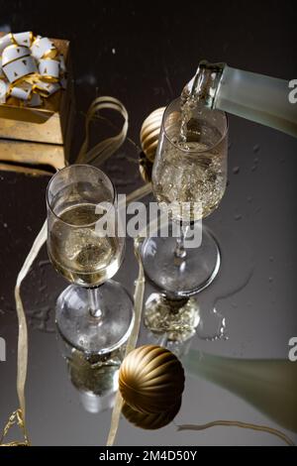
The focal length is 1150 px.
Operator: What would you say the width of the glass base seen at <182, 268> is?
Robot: about 7 cm
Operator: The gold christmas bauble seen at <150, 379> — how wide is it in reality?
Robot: about 5 cm
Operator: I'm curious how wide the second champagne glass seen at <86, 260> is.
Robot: about 6 cm
